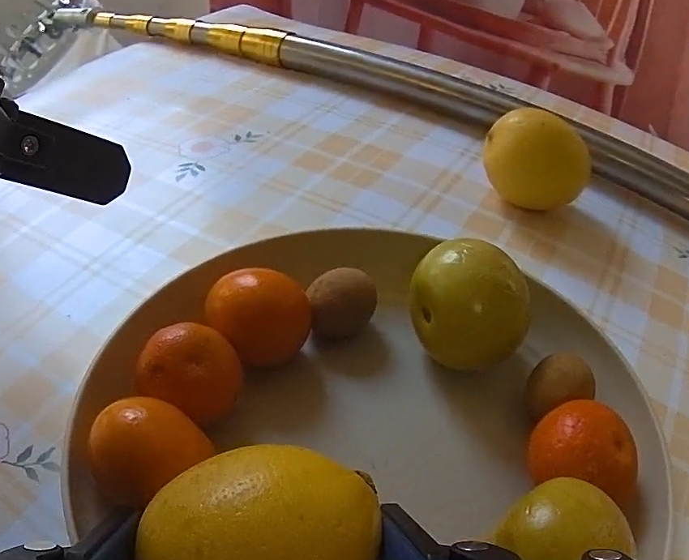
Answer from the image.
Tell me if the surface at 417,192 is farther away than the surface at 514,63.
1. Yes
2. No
2
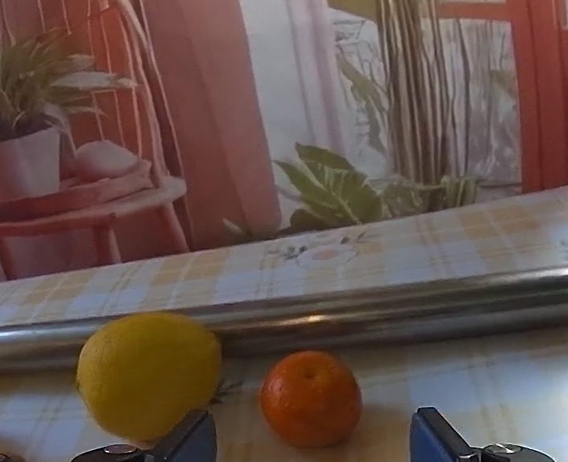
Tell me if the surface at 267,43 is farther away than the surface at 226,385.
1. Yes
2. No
1
